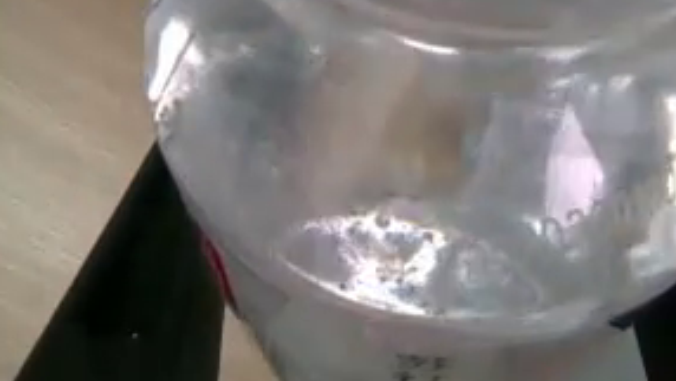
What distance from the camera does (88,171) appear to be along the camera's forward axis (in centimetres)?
42.3

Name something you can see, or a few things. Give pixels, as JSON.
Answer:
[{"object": "bottle", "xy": [466, 140]}]

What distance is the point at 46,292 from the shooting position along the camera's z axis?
15.61 inches

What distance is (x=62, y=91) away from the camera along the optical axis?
42.8 cm

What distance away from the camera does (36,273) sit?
0.397m

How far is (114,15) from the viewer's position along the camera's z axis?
1.493ft
